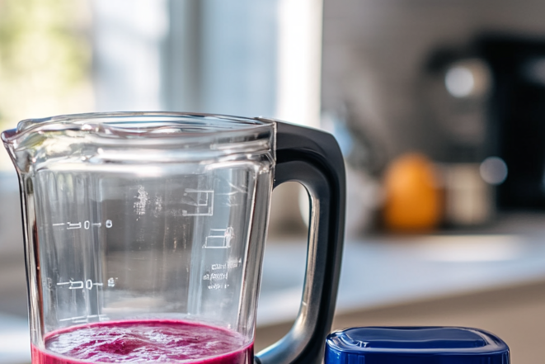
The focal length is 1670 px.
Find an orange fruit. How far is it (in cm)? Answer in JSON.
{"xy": [411, 195], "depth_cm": 204.5}
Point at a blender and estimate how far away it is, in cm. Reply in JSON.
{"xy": [161, 336], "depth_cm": 79.1}
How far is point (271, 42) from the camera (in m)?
2.003
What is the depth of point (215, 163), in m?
0.764
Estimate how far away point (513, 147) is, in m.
2.148
